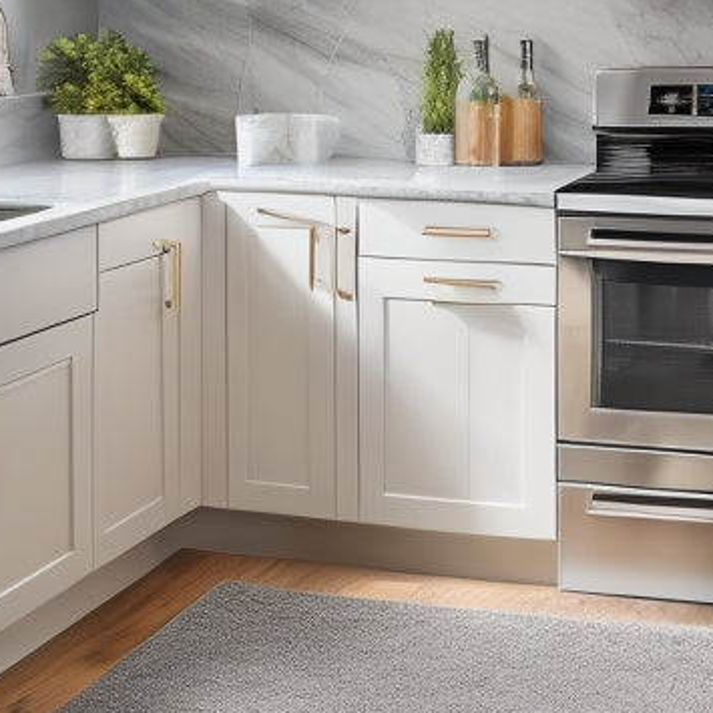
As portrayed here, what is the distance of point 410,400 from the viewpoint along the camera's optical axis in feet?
13.4

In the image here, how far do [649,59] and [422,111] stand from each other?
22.6 inches

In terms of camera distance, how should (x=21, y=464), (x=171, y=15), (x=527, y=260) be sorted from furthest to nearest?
(x=171, y=15) → (x=527, y=260) → (x=21, y=464)

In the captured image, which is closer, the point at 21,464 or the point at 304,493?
the point at 21,464

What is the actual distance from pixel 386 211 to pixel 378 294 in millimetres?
187

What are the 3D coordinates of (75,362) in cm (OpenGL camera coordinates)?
(-55, -1, -354)

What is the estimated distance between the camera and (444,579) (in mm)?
4236

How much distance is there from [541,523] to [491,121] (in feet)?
3.21

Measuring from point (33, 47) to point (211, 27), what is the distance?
0.49 metres

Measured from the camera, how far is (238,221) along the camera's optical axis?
13.6 feet

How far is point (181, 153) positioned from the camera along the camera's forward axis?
481 cm

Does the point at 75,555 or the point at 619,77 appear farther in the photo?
the point at 619,77

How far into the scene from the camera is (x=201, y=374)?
4211 millimetres

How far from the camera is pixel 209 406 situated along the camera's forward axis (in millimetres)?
4230

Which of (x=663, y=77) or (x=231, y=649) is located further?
(x=663, y=77)

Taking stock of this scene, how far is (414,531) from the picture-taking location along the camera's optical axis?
14.0ft

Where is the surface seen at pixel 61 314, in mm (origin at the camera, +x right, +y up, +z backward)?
(-565, 81, -3459)

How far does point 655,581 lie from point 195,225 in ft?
4.24

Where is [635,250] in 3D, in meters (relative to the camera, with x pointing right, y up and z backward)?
(0.59, 0.23, -3.86)

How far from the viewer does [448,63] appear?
4.41 meters

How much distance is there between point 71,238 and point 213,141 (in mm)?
1385

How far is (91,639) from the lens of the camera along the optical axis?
3759 mm

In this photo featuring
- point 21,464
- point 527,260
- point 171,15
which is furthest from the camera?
point 171,15
